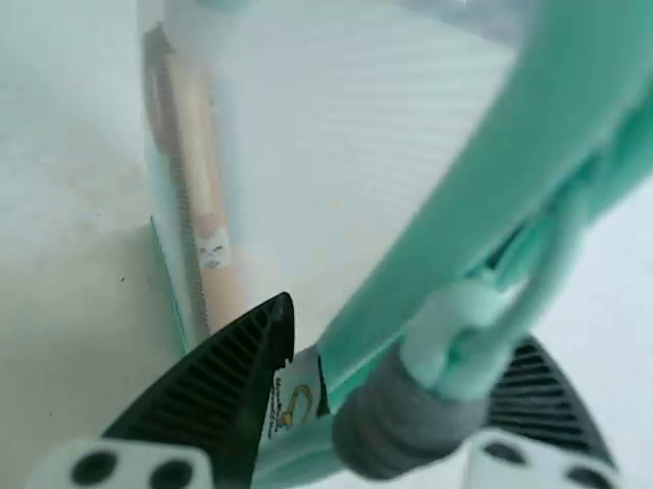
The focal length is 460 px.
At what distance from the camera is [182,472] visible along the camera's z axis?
0.075 m

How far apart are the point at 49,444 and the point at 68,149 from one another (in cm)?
15.3

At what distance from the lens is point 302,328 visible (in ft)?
0.751

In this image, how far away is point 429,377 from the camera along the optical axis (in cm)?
8.6

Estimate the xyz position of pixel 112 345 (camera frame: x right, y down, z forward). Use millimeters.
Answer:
(-99, 45, 204)

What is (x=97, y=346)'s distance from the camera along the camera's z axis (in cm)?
20.2

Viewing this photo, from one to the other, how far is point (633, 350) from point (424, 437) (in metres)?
0.252

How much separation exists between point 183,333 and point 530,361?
6.29 inches

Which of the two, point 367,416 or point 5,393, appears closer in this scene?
point 367,416

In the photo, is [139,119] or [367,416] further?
[139,119]

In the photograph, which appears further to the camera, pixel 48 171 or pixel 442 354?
pixel 48 171

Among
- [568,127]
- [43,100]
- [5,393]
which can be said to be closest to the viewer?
[568,127]

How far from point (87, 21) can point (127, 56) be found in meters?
0.041

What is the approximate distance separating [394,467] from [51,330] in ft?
0.570

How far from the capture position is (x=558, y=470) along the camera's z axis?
7.5 cm

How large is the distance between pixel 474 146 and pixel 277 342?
0.068 m

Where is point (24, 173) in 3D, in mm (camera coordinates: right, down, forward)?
(-161, -37, 237)

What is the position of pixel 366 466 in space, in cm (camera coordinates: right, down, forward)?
(0.6, 4.6, 9.6)

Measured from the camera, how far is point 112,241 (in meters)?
0.229

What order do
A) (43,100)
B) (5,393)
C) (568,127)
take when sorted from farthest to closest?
(43,100), (5,393), (568,127)

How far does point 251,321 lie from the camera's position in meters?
0.118

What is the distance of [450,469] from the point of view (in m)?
0.211

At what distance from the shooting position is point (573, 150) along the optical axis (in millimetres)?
75
